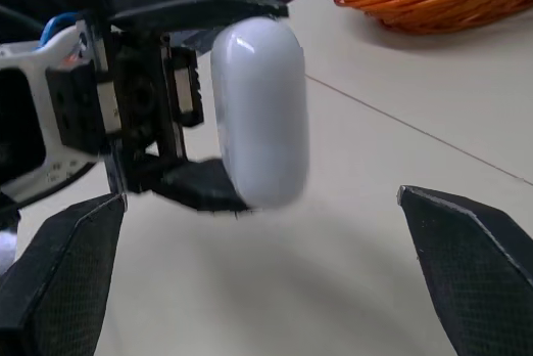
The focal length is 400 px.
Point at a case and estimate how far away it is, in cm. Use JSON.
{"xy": [260, 112], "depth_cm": 9.3}
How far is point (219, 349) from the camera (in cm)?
25.1
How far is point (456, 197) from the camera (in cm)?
8.4
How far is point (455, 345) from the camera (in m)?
0.08
